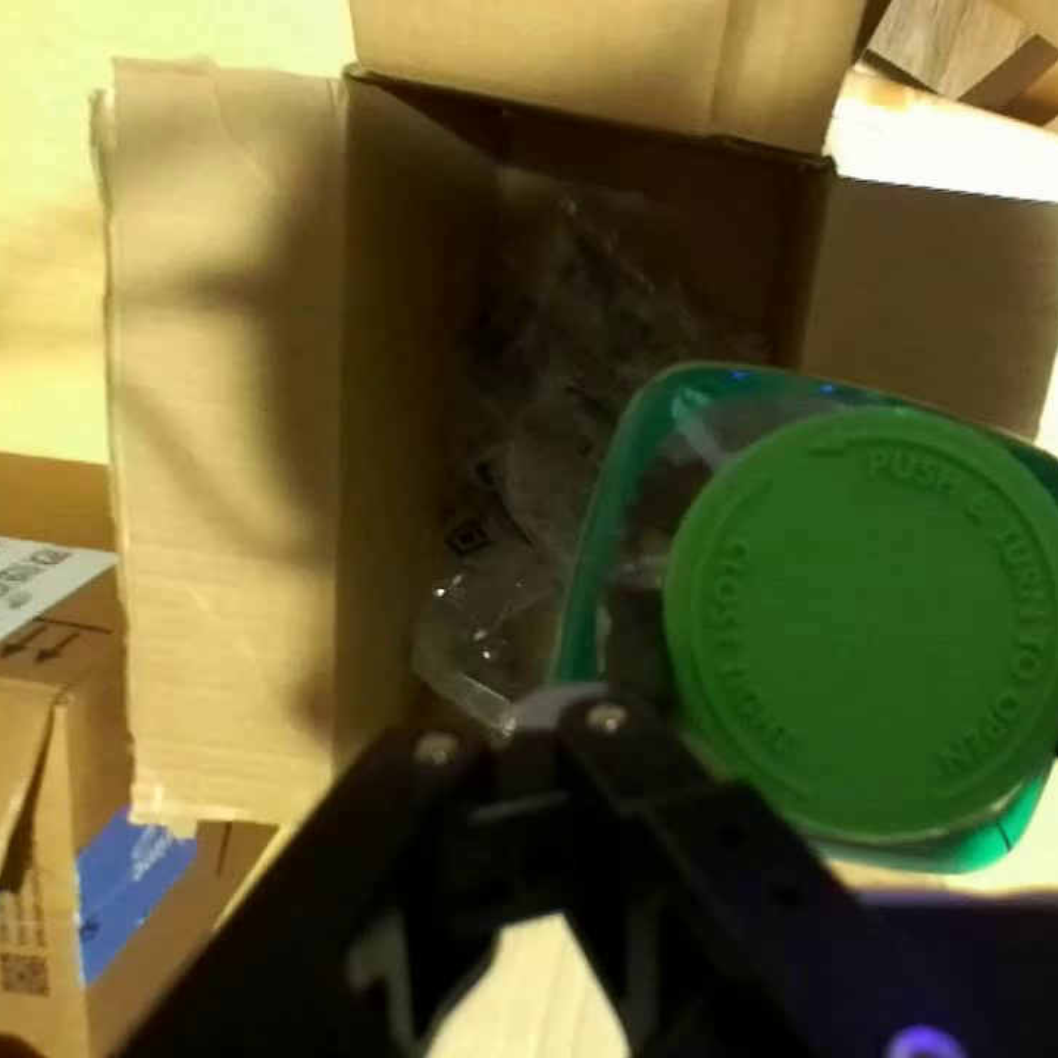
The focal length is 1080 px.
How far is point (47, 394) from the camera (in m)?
0.67
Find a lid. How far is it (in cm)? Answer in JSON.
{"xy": [875, 582], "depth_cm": 14.5}
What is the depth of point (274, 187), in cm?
36.9
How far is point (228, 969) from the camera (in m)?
0.09
